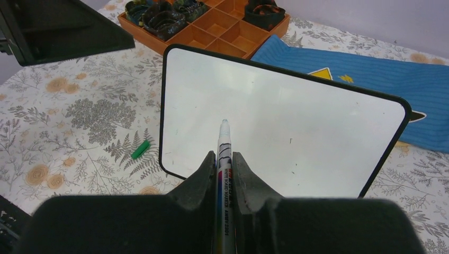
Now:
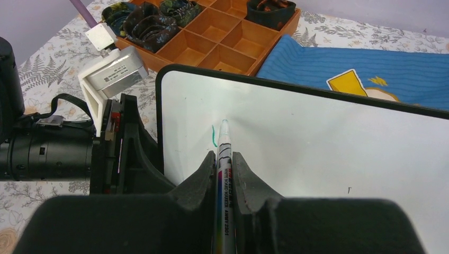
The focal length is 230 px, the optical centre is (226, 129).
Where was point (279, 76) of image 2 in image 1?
hidden
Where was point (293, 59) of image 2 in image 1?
[279, 55]
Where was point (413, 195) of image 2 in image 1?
[332, 145]
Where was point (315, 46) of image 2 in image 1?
[300, 47]
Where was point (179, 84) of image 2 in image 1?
[181, 59]
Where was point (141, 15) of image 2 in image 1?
[157, 9]
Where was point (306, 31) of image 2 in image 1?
[294, 34]
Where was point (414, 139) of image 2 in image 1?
[329, 103]
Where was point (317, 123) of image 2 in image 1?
[268, 89]
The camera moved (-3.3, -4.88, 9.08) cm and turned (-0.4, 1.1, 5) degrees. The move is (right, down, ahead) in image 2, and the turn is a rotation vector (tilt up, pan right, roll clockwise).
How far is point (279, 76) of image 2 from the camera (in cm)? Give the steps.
Match in image 1: hidden, so can't triangulate
Depth by eye ~ 40.4 cm
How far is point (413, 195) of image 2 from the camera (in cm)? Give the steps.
Match in image 1: (332, 145)
Lens distortion: small
With the camera's turn undone = (332, 145) rotated by (0.4, -1.1, -5) degrees = (328, 134)
Parallax in x = 328 - 413 = -85 px
Pixels from centre = 328 - 226 = 102 px
Depth = (focal length * move right - pixels from centre * move ahead) / parallax = (230 * (-3.3) - 102 * 9.08) / (-85) = (-759 - 926.16) / (-85) = -1685.16 / (-85) = 19.8 cm
